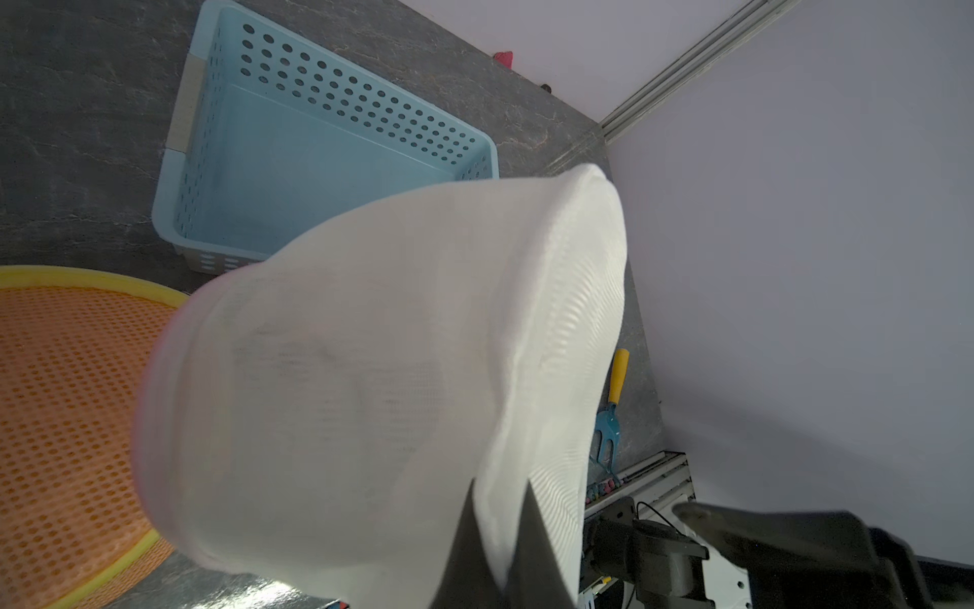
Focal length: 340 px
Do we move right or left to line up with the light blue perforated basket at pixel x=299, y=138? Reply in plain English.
Should be left.
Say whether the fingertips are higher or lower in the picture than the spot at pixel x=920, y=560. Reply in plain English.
In the picture, the fingertips appear higher than the spot at pixel x=920, y=560.
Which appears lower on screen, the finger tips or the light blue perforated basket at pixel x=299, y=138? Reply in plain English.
In the photo, the finger tips appear lower than the light blue perforated basket at pixel x=299, y=138.
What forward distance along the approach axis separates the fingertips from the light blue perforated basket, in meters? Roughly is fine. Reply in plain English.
The light blue perforated basket: 0.35 m.
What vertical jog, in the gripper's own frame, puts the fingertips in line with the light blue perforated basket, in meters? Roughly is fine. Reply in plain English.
You need 0.07 m up.
